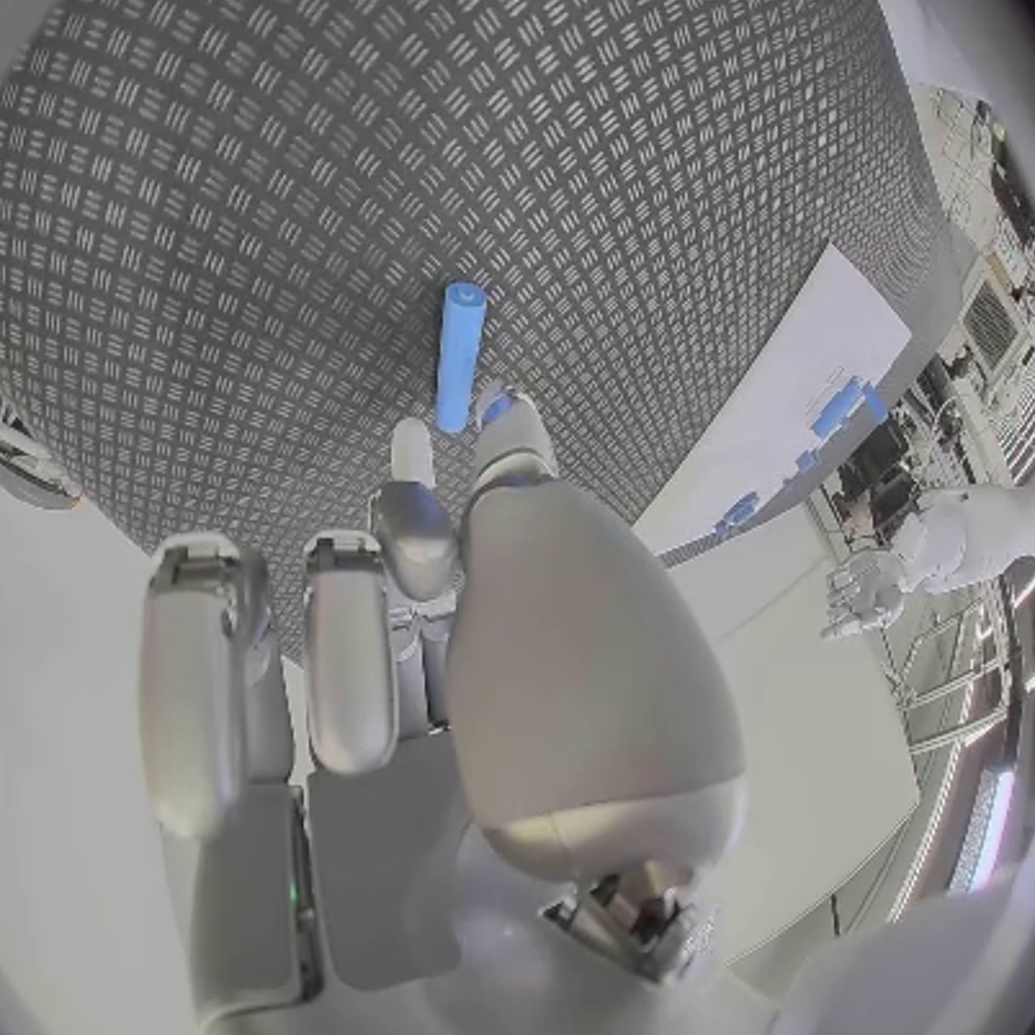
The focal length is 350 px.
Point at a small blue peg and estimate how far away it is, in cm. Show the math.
Location: (464, 356)
Opposite edges: (452, 434), (467, 282)
Apparent size = √((467 - 452)² + (434 - 282)²) = 153 px
True size ≈ 5.2 cm
Distance = focal length × true size / apparent size = 350 × 5.2 / 153 = 11.9 cm
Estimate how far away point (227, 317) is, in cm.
8.7
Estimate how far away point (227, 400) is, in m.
0.11
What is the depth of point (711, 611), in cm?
111.8
